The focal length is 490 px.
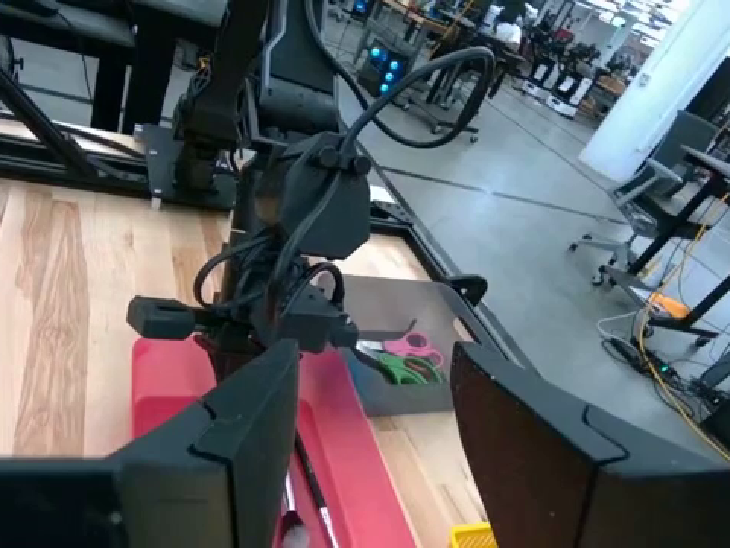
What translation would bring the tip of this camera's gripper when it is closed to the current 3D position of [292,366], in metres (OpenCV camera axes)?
(-0.017, -0.001, -0.014)

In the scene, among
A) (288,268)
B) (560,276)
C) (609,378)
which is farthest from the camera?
(560,276)

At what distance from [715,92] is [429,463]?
6063 millimetres

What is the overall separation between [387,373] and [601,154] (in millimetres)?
5975

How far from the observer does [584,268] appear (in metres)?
3.751

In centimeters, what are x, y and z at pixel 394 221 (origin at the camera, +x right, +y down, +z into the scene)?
(5.0, -9.1, 86.8)

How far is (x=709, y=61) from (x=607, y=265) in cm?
285.5

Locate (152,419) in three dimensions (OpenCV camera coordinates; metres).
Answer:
(-0.179, 0.122, 0.403)

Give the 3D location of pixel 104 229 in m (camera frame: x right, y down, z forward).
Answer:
(-0.309, -0.053, 0.564)

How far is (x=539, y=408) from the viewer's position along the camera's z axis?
2.91 inches

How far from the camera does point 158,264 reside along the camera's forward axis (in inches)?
21.91

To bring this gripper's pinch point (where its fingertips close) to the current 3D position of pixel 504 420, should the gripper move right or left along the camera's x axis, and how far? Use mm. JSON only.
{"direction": "right", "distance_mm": 19}

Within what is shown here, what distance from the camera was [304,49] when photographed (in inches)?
14.52

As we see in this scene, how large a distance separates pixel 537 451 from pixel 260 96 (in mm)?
325

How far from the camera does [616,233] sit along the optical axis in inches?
181.92

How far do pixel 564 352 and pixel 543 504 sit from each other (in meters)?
2.851

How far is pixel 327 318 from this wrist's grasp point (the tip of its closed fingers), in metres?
0.224

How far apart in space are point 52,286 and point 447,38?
526.3cm

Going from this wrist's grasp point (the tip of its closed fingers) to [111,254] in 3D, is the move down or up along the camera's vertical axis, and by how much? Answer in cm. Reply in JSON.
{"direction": "up", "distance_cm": 4.1}

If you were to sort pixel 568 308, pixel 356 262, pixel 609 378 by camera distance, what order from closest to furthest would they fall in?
pixel 356 262 < pixel 609 378 < pixel 568 308

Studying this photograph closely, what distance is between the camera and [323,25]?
0.382 m

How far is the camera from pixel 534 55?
590.2 centimetres

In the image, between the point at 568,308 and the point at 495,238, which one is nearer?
the point at 568,308

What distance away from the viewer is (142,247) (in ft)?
1.854

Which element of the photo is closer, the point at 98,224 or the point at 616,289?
the point at 98,224

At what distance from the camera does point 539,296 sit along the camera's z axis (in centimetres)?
310.9
